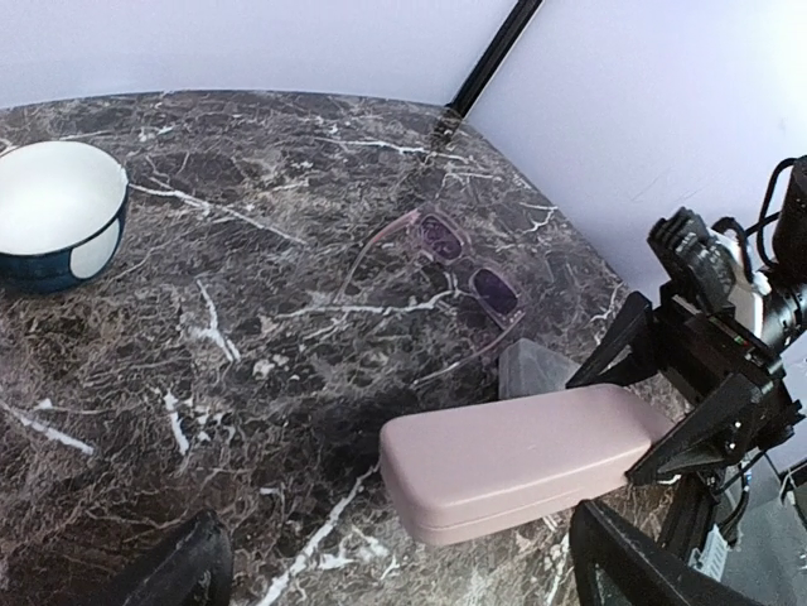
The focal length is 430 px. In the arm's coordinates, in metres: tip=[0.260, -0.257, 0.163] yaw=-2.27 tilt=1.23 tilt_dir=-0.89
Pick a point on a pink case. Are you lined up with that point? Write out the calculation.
Pink case: at (469, 472)
Going straight down, the gripper lands at: (269, 585)
Error right in the picture ≈ 0.059 m
Error up in the picture ≈ 0.043 m
Picture right, in the arm's axes = (cos(yaw), sin(yaw)) = (cos(-2.27), sin(-2.27)) = (-0.644, -0.765)
Picture up, in the arm's axes = (-sin(yaw), cos(yaw)) = (0.765, -0.644)
Move = error right · picture right + error up · picture up = 0.059 · (-0.644, -0.765) + 0.043 · (0.765, -0.644) = (-0.005, -0.073) m
Target = tip + move = (0.260, -0.257) + (-0.005, -0.073) = (0.255, -0.330) m
Distance to move = √((-0.005)² + (-0.073)²) = 0.073 m
Lined up (within 0.02 m)? 0.073 ≥ 0.02, so no
